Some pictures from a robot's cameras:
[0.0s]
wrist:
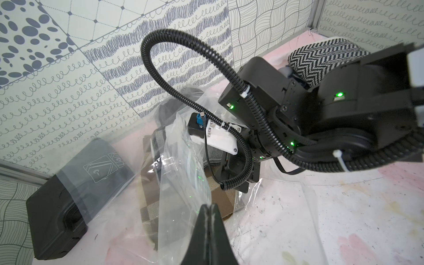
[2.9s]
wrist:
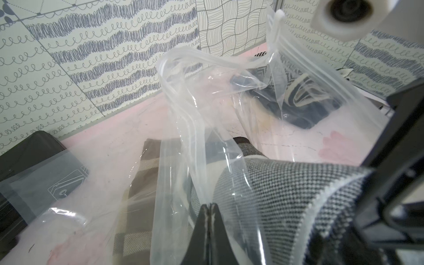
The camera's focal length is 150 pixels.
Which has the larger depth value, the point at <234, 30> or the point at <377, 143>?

point at <234, 30>

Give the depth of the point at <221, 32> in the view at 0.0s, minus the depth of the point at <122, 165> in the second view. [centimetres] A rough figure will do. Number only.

10

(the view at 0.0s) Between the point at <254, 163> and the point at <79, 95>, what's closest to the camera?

point at <254, 163>

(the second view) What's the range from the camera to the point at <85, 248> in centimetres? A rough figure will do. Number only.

29

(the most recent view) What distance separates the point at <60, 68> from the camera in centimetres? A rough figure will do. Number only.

38

